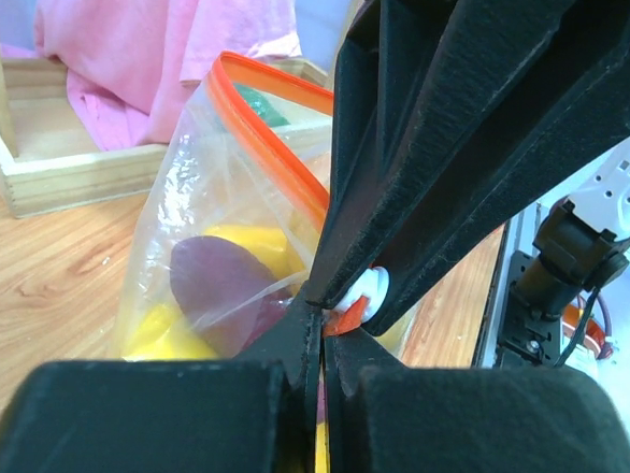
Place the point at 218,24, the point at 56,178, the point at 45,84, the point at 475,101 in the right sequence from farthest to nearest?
the point at 45,84 > the point at 56,178 > the point at 218,24 > the point at 475,101

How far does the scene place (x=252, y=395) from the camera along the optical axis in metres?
0.03

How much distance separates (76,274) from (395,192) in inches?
14.57

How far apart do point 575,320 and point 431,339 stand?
0.22 m

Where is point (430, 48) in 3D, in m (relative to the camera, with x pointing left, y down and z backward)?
(-0.028, -0.046, -0.101)

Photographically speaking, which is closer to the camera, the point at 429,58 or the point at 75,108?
the point at 429,58

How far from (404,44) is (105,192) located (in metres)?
0.42

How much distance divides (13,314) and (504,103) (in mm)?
379

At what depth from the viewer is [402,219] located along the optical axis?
0.09 meters

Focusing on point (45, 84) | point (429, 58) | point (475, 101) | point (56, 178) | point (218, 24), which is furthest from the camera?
point (45, 84)

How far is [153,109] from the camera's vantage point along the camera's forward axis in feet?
1.47

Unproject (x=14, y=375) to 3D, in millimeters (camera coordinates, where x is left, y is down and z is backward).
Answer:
(212, 98, -297)

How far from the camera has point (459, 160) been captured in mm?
92

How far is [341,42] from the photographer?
76.7cm

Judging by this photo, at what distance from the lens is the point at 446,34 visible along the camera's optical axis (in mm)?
72

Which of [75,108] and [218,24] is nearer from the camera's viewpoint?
[218,24]

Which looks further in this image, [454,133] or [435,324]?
[435,324]

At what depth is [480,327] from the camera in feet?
1.54

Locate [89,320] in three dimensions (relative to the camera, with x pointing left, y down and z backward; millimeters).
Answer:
(184, 69, -344)

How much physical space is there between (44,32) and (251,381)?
630 mm

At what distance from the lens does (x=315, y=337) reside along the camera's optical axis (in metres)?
0.10

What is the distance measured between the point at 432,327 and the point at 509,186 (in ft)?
1.28

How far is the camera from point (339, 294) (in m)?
0.10
